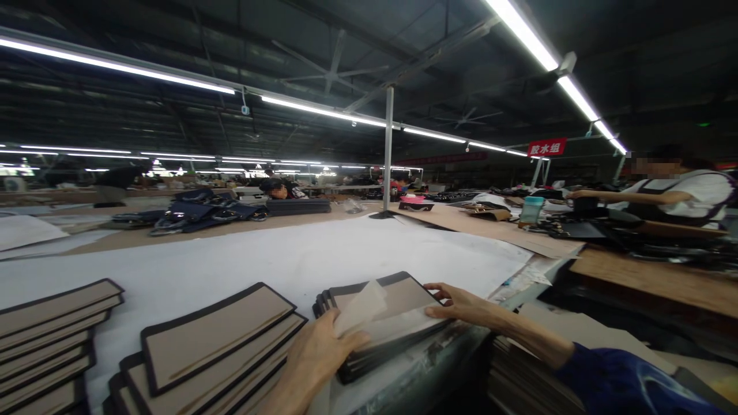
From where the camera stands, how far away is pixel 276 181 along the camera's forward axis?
5.791 ft

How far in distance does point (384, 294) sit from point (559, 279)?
75.0 centimetres

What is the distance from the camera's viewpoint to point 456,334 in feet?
0.978

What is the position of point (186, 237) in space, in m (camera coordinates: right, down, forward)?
(-0.818, 0.162, 0.815)

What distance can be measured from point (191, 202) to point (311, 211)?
0.721 meters

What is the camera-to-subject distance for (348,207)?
143.4 cm

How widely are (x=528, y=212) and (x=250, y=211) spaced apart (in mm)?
1618

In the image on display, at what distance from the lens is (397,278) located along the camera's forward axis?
16.28 inches

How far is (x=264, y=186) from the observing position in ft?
5.593

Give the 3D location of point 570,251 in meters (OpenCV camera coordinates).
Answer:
(0.728, 0.197, 0.639)

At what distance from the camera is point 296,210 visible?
1368mm

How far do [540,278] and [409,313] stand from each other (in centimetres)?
41.9

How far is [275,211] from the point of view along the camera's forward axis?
51.89 inches

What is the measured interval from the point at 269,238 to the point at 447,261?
0.715 m

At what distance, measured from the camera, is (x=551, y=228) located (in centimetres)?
84.1

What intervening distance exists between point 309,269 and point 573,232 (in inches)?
42.90

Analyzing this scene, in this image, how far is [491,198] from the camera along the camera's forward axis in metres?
1.782

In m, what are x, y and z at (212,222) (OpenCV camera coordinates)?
(-0.846, 0.092, 0.986)
